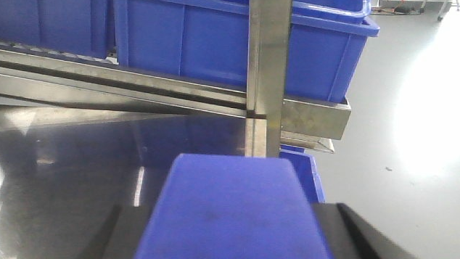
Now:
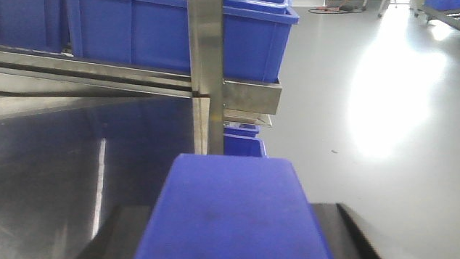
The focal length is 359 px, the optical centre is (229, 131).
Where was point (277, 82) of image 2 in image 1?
[345, 102]
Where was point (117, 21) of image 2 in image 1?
[167, 28]
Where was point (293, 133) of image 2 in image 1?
[342, 146]
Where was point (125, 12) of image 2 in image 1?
[176, 18]
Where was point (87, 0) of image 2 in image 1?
[136, 3]
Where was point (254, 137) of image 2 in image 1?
[303, 152]
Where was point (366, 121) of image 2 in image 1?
[425, 136]
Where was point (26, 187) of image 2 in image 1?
[55, 228]
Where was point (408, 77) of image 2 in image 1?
out of view
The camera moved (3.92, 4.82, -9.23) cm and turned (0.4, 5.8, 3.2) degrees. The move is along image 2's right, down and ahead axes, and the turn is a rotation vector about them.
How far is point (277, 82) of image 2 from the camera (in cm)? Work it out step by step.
Match in image 1: (345, 102)
Lens distortion: small
With the camera's turn undone = (345, 102) rotated by (-0.4, -5.8, -3.2) degrees = (304, 100)
Shift in x = 304 − 277 = 27 px
Pixels from centre = 304 − 229 = 75 px
Depth = (focal length × move right − pixels from centre × move ahead) ÷ shift = (359 × 3.92 − 75 × (-9.23)) ÷ 27 = (1407.28 − (-692.25)) ÷ 27 = 2099.53 ÷ 27 = 77.8 cm
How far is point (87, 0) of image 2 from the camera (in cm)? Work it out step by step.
Match in image 1: (136, 3)
Lens distortion: small
With the camera's turn undone = (136, 3) rotated by (-0.4, -5.8, -3.2) degrees = (89, 8)
Shift in y = 8 − 0 = 8 px, too small to triangulate
Depth by eye ≈ 69.5 cm
